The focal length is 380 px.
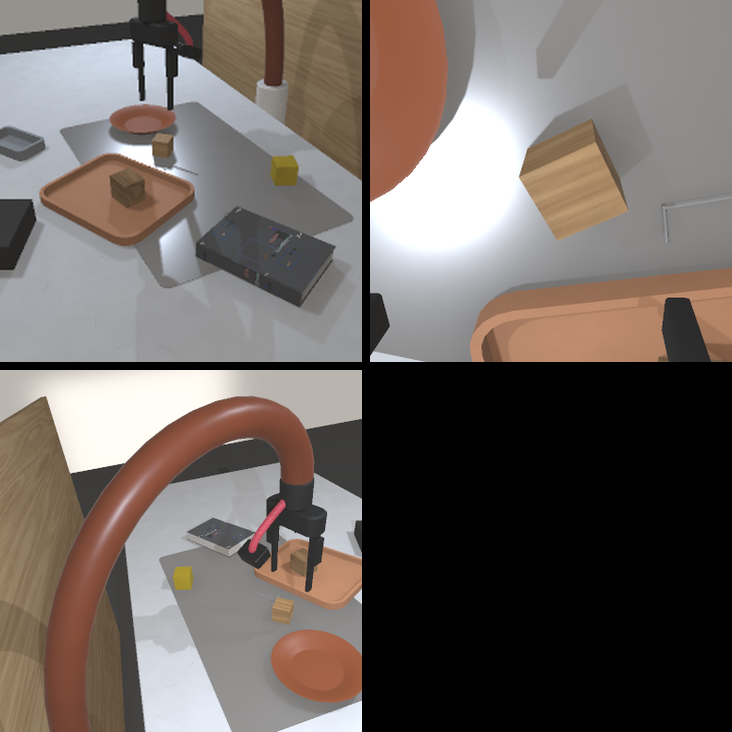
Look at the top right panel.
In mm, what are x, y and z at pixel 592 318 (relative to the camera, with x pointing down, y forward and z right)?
(91, 249, 28)

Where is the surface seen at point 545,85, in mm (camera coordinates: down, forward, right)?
(-46, 192, -2)

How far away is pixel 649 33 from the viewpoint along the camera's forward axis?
0.587 feet

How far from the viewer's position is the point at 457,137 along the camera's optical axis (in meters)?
0.205

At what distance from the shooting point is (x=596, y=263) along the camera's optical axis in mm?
234

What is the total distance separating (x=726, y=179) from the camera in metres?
0.207

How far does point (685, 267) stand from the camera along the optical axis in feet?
0.762

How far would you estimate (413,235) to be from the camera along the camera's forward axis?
231 mm

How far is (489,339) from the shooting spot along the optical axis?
26.0 cm

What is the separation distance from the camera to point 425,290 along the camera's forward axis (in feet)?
0.814

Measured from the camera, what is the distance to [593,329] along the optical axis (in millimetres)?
253

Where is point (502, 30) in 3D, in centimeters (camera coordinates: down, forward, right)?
(-6.9, 18.3, -2.1)
